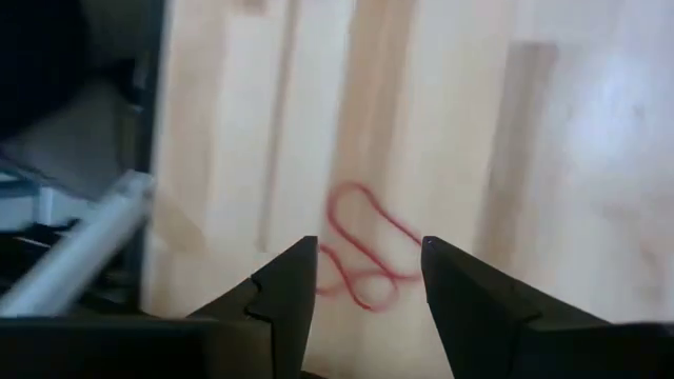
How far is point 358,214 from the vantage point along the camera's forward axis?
20.8 cm

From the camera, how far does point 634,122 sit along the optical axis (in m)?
0.162

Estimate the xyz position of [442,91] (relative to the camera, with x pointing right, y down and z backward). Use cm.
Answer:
(5.8, -5.5, -18.9)

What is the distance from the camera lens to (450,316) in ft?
0.275

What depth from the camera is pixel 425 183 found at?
0.194 meters

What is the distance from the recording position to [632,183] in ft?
0.537

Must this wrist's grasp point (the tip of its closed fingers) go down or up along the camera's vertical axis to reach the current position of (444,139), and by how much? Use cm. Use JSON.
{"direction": "up", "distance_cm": 4.7}

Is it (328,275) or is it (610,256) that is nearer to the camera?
(610,256)

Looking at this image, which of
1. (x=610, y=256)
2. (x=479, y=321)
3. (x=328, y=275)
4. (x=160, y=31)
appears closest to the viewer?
(x=479, y=321)

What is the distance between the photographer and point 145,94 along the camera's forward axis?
10.06 inches

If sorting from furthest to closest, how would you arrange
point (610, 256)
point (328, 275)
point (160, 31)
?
point (160, 31) → point (328, 275) → point (610, 256)

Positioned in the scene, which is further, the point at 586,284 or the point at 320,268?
the point at 320,268

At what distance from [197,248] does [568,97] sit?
0.247m

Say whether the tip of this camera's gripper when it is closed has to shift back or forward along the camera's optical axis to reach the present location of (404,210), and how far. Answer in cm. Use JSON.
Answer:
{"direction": "forward", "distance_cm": 9.0}

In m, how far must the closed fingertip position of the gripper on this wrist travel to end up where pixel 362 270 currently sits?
0.104

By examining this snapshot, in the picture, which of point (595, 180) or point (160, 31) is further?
point (160, 31)

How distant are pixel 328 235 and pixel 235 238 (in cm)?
6.8

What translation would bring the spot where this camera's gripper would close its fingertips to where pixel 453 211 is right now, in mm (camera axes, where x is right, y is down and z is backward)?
(54, -7, -81)

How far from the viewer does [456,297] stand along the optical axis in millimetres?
80

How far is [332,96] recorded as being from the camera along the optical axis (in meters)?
0.210

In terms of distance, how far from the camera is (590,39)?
0.166 m

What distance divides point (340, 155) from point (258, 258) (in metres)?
0.090

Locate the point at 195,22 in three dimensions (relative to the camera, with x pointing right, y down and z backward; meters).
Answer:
(-0.100, -0.118, -0.239)

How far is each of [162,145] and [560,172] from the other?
0.257 meters

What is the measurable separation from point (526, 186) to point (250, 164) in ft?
0.546

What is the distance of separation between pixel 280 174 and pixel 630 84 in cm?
19.1

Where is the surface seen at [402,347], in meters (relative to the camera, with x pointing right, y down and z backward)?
(0.039, 0.093, -0.203)
